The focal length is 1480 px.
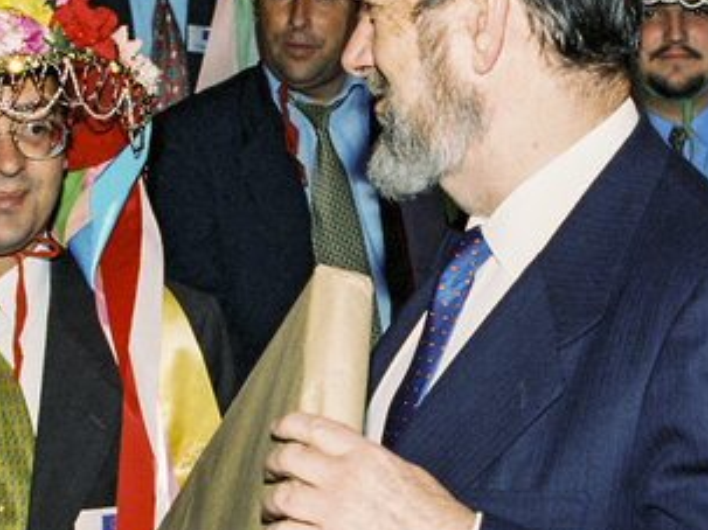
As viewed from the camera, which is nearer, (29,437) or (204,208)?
(29,437)

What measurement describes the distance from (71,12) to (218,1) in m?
2.39

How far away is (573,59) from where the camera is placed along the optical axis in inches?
62.9

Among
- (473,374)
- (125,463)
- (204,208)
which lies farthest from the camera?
(204,208)

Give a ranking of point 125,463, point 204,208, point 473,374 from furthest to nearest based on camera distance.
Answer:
point 204,208 → point 125,463 → point 473,374

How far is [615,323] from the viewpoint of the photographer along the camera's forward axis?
58.9 inches

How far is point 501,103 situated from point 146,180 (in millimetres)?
2378

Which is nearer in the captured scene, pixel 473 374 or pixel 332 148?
pixel 473 374

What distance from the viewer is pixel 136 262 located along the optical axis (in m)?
2.55

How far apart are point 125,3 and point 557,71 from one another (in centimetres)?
354

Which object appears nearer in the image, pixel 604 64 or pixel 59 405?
pixel 604 64

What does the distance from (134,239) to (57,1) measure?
437 millimetres

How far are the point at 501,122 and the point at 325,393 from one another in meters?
0.44

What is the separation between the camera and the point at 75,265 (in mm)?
2581

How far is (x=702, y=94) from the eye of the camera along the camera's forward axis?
11.2 ft

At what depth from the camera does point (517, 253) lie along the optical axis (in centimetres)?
165

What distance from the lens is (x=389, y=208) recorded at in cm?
392

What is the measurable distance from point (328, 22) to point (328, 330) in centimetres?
274

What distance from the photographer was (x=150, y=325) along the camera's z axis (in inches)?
98.5

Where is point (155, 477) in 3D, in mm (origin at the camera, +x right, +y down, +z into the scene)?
(-330, 353, 2431)

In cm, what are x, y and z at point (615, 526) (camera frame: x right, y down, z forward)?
(26, 26, 147)

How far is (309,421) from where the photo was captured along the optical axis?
132cm

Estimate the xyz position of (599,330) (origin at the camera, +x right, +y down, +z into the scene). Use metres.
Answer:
(0.25, 0.07, 1.51)
